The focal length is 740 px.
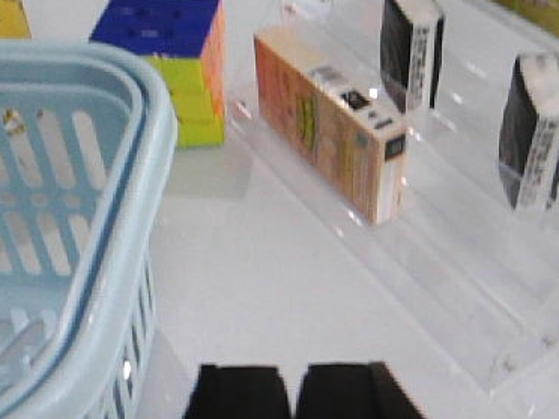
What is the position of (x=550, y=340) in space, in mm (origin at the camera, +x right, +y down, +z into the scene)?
(158, 76, 433)

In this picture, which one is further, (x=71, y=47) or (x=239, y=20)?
(x=239, y=20)

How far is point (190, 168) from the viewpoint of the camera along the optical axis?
1.888 feet

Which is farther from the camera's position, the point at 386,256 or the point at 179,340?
the point at 386,256

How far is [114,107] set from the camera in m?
0.365

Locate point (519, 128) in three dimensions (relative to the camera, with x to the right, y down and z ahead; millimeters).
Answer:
(130, -44, 402)

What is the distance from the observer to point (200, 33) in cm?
54.4

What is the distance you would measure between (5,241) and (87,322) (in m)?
0.220

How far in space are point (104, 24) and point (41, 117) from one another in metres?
0.193

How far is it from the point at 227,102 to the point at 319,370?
1.729 feet

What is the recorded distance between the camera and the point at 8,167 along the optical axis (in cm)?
40.6

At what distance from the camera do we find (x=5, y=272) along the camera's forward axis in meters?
0.470

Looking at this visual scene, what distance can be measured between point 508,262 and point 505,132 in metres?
0.111

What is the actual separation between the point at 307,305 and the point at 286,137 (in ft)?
0.510

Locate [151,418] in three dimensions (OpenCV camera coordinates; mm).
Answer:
(-74, 121, 426)

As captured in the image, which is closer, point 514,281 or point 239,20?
point 514,281

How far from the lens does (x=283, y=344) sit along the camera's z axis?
459mm

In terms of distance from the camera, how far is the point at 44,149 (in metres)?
0.397

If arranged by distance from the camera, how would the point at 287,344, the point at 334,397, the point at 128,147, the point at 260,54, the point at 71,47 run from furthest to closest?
1. the point at 260,54
2. the point at 287,344
3. the point at 71,47
4. the point at 128,147
5. the point at 334,397

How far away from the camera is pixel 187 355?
0.456 meters

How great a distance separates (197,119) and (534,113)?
268 millimetres

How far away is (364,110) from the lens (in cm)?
48.0

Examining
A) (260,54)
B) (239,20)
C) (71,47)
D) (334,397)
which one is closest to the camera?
(334,397)
